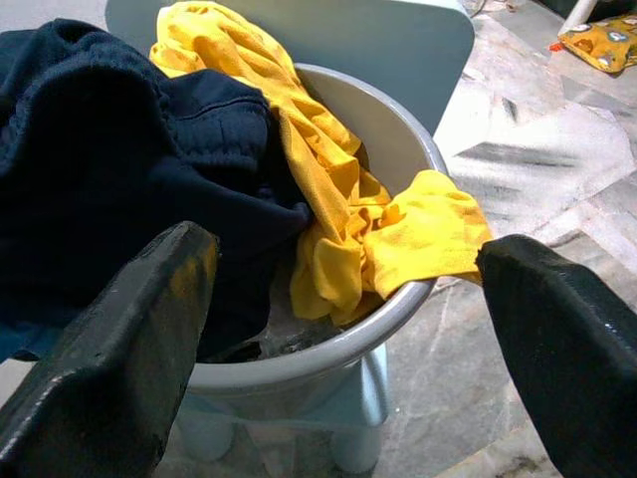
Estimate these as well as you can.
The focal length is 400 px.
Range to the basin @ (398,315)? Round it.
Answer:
0.25 m
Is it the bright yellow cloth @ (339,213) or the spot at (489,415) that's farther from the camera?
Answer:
The spot at (489,415)
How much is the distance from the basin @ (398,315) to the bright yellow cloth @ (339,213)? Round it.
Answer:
0.09 m
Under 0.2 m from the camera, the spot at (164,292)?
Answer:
Yes
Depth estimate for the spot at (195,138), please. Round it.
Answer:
0.22 m
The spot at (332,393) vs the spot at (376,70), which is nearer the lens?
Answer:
The spot at (376,70)
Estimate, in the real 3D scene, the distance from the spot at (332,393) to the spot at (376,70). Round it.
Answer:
0.39 m
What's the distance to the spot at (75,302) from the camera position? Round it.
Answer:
0.21 m
